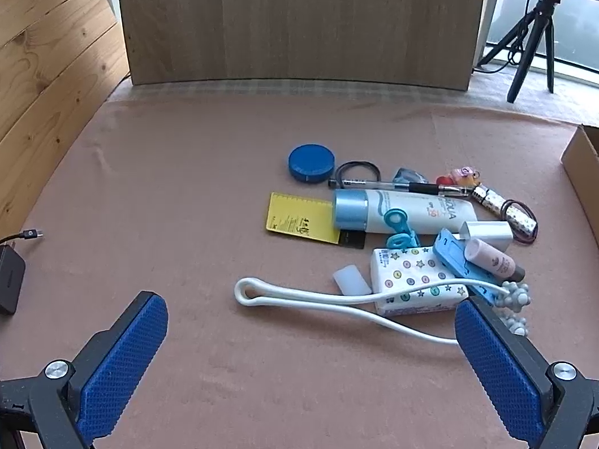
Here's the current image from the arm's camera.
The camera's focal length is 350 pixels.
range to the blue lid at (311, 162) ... 36.8 centimetres
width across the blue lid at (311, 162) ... 4.9 centimetres
